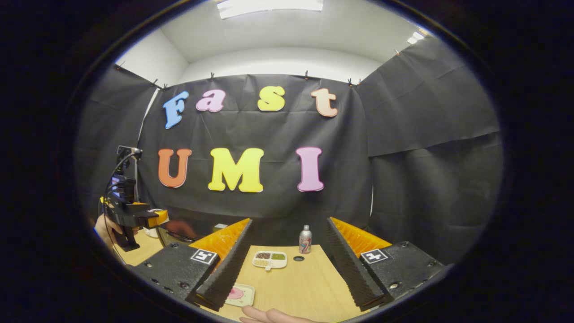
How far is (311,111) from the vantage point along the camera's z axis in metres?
0.95

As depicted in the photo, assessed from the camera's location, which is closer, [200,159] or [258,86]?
[200,159]

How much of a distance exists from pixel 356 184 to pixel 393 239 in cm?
51.5

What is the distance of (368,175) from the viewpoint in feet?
2.99

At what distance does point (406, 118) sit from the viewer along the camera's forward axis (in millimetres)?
586

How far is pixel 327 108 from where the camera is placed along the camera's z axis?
968 millimetres

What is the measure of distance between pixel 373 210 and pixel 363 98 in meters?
1.00

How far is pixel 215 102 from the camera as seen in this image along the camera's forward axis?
88.3 cm

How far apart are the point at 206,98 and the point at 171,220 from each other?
3.408 ft

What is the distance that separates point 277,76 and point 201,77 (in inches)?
28.24

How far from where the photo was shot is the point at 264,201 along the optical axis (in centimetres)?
84.4

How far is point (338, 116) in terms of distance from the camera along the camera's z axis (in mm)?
961

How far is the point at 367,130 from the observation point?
949mm

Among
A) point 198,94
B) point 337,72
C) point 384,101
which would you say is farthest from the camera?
point 337,72

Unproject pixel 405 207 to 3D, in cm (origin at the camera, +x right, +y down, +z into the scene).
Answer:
(66.1, 27.0, 57.2)

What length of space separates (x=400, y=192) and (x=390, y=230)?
0.913 feet

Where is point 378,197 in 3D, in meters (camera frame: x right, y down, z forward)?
(0.610, 0.252, 0.811)

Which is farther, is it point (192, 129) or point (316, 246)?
point (192, 129)

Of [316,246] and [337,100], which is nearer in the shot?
[316,246]

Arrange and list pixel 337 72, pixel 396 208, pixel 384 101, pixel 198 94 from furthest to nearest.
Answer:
pixel 337 72, pixel 198 94, pixel 384 101, pixel 396 208

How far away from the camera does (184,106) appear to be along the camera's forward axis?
82.6 centimetres

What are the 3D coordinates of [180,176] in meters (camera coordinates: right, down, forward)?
(-0.706, 0.087, 0.764)

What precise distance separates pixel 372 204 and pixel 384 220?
0.531 feet
